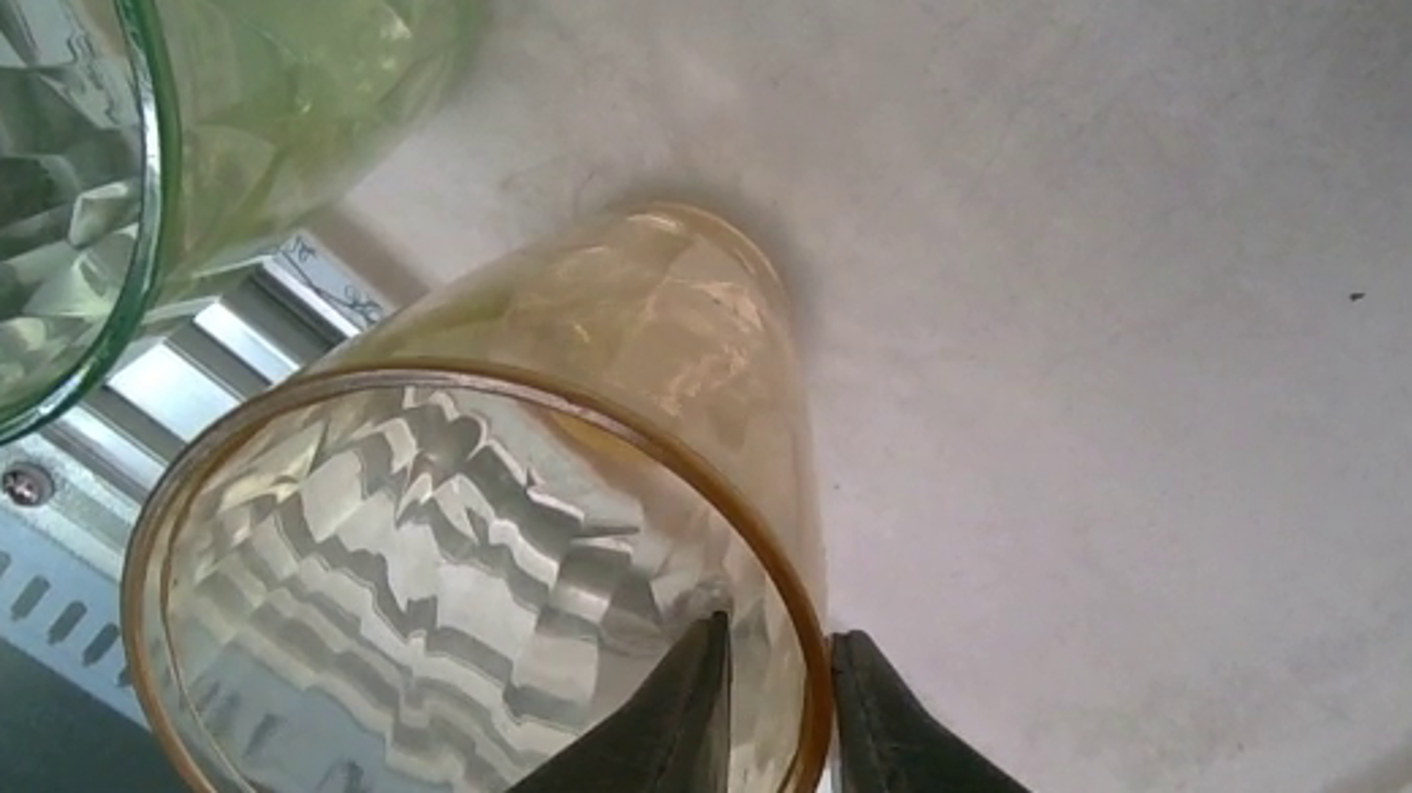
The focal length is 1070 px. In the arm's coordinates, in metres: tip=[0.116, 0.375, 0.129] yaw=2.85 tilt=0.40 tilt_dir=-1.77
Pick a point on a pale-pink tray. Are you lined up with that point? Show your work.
Pale-pink tray: pixel (1223, 272)
Spot straight below the gripper: (806, 373)
Error right in the image: about 0.093 m
Error up in the image: about 0.025 m
Image right, in the arm's axes = (cos(yaw), sin(yaw)) = (cos(2.85), sin(2.85)) = (-0.958, 0.287)
Image up, in the arm's axes = (-sin(yaw), cos(yaw)) = (-0.287, -0.958)
Move = error right * image right + error up * image up = 0.093 * (-0.958, 0.287) + 0.025 * (-0.287, -0.958) = (-0.096, 0.003) m
New position = tip + move = (0.116, 0.375) + (-0.096, 0.003) = (0.020, 0.378) m
Length of the move = sqrt((-0.096)^2 + 0.003^2) = 0.096 m
Lined up (within 0.02 m)? 0.096 >= 0.02, so no
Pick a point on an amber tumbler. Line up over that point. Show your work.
Amber tumbler: pixel (462, 598)
Spot straight below the gripper: (806, 373)
Error right in the image: about -0.053 m
Error up in the image: about -0.008 m
Image right, in the arm's axes = (cos(yaw), sin(yaw)) = (cos(2.85), sin(2.85)) = (-0.958, 0.287)
Image up, in the arm's axes = (-sin(yaw), cos(yaw)) = (-0.287, -0.958)
Move = error right * image right + error up * image up = -0.053 * (-0.958, 0.287) + (-0.008) * (-0.287, -0.958) = (0.053, -0.008) m
New position = tip + move = (0.116, 0.375) + (0.053, -0.008) = (0.169, 0.367) m
Length of the move = sqrt(0.053^2 + (-0.008)^2) = 0.054 m
Lined up before the move (within 0.02 m)? 0.054 >= 0.02, so no
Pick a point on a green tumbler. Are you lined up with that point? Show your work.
Green tumbler: pixel (82, 109)
Spot straight below the gripper: (806, 373)
Error right in the image: about -0.159 m
Error up in the image: about 0.058 m
Image right, in the arm's axes = (cos(yaw), sin(yaw)) = (cos(2.85), sin(2.85)) = (-0.958, 0.287)
Image up, in the arm's axes = (-sin(yaw), cos(yaw)) = (-0.287, -0.958)
Move = error right * image right + error up * image up = -0.159 * (-0.958, 0.287) + 0.058 * (-0.287, -0.958) = (0.136, -0.101) m
New position = tip + move = (0.116, 0.375) + (0.136, -0.101) = (0.252, 0.274) m
Length of the move = sqrt(0.136^2 + (-0.101)^2) = 0.169 m
Lined up (within 0.02 m)? 0.169 >= 0.02, so no
